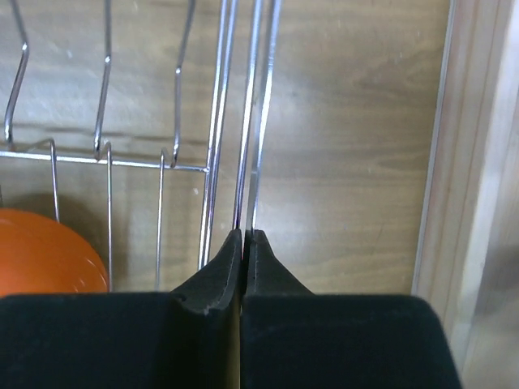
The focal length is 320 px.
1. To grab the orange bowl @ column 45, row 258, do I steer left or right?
Left.
